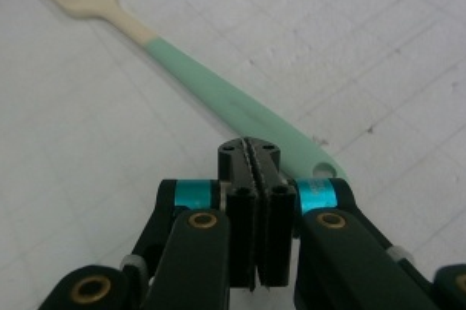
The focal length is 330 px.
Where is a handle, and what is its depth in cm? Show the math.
Location: (244, 112)
Edges: (231, 128), (255, 99)
Size in the image = √((255 − 231)² + (128 − 99)²) = 38 px
Real size ≈ 1.6 cm
Depth = focal length × real size ÷ size in the image = 330 × 1.6 ÷ 38 = 13.9 cm
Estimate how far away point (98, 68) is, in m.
0.162
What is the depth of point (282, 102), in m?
0.135
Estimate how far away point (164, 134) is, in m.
0.138
